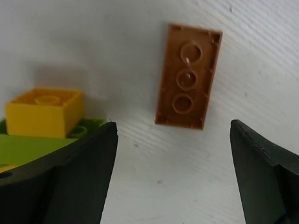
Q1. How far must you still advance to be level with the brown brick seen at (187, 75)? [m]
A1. 0.035 metres

